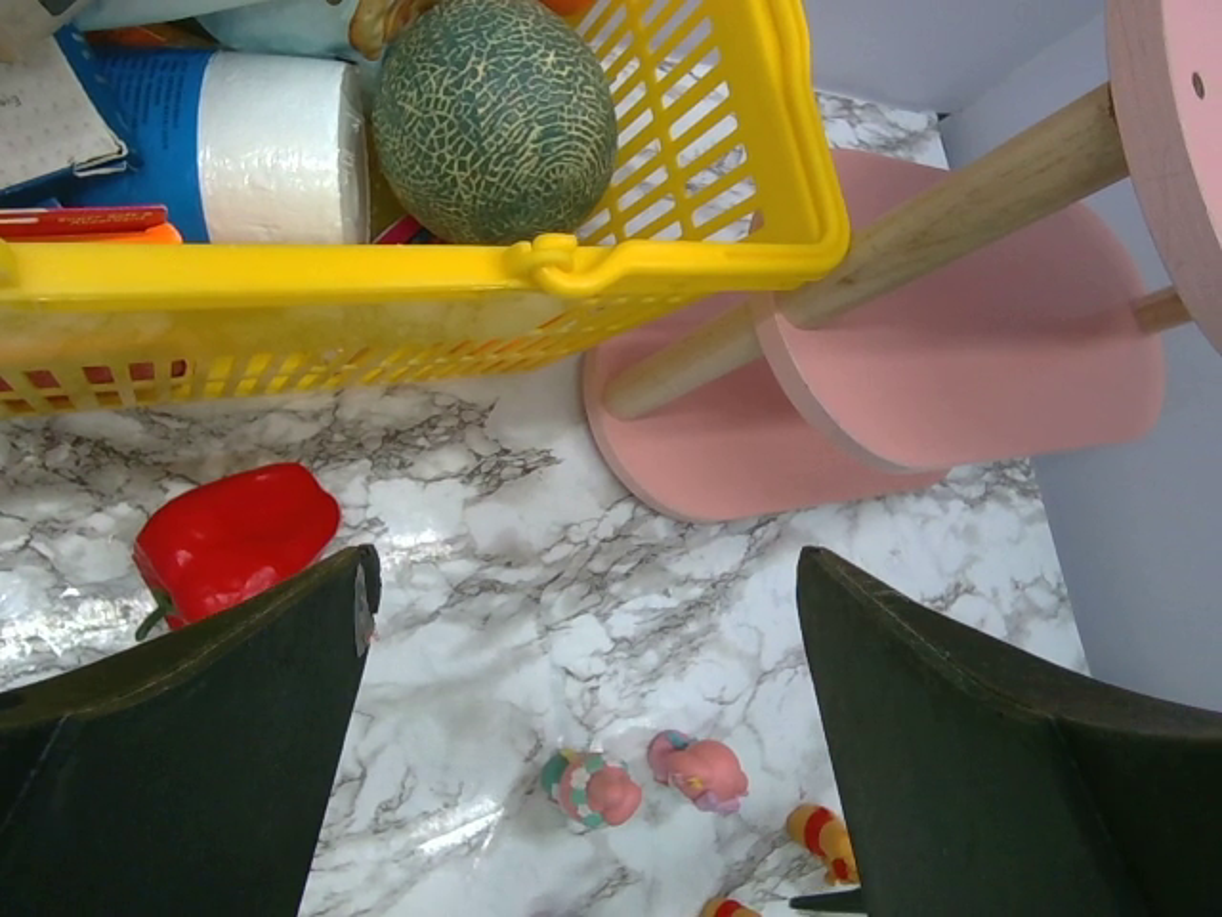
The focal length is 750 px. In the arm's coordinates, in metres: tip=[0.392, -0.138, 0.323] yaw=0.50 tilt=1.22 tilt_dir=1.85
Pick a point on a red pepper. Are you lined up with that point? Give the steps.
Red pepper: at (249, 530)
Spot straight below the gripper: (317, 639)
Offset right in the picture ≈ -0.044 m
Offset up in the picture ≈ 0.045 m
Picture right, in the arm's axes = (cos(yaw), sin(yaw)) = (cos(0.50), sin(0.50)) = (0.878, 0.479)
Picture up, in the arm's axes = (-sin(yaw), cos(yaw)) = (-0.479, 0.878)
Move = offset right × picture right + offset up × picture up = -0.044 × (0.878, 0.479) + 0.045 × (-0.479, 0.878) = (-0.060, 0.018) m
Target = tip + move = (0.392, -0.138) + (-0.060, 0.018) = (0.332, -0.120) m
Length of the move = √((-0.060)² + 0.018²) = 0.063 m
Lined up (within 0.02 m)? 0.063 ≥ 0.02, so no
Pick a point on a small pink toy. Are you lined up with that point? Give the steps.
Small pink toy: at (701, 768)
Spot straight below the gripper: (317, 639)
Offset right in the picture ≈ 0.216 m
Offset up in the picture ≈ -0.072 m
Picture right, in the arm's axes = (cos(yaw), sin(yaw)) = (cos(0.50), sin(0.50)) = (0.878, 0.479)
Picture up, in the arm's axes = (-sin(yaw), cos(yaw)) = (-0.479, 0.878)
Move = offset right × picture right + offset up × picture up = 0.216 × (0.878, 0.479) + (-0.072) × (-0.479, 0.878) = (0.224, 0.040) m
Target = tip + move = (0.392, -0.138) + (0.224, 0.040) = (0.616, -0.098) m
Length of the move = √(0.224² + 0.040²) = 0.228 m
Lined up (within 0.02 m)? 0.228 ≥ 0.02, so no
